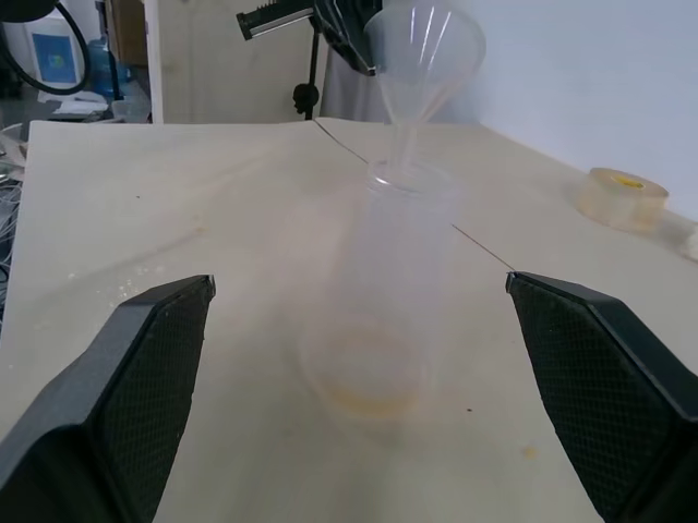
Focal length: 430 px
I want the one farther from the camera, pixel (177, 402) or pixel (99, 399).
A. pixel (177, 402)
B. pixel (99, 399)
A. pixel (177, 402)
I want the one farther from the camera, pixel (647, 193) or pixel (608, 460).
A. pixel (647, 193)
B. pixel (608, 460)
A. pixel (647, 193)
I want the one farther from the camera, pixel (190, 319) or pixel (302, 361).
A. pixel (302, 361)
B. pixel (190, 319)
A. pixel (302, 361)
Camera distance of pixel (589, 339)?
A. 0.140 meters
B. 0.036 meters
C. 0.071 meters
C. 0.071 meters
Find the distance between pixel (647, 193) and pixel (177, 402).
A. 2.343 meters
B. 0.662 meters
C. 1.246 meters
B. 0.662 meters
